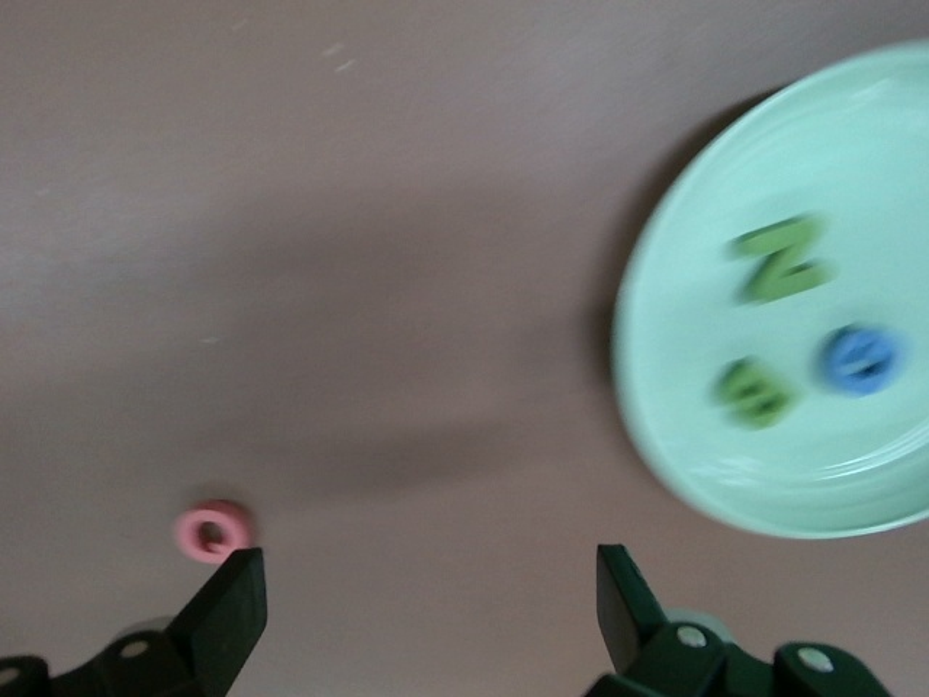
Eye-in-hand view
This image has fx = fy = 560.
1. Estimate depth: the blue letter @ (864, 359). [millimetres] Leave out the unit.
245
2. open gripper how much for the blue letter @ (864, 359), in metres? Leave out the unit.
0.032
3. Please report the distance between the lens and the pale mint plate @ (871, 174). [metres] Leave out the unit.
0.224
